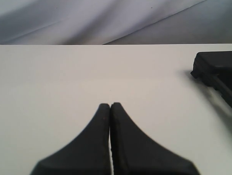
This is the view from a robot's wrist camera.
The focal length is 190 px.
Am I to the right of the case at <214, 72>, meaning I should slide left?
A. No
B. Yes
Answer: A. No
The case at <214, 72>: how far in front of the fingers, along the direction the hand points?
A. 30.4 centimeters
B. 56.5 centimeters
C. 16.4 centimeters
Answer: A. 30.4 centimeters
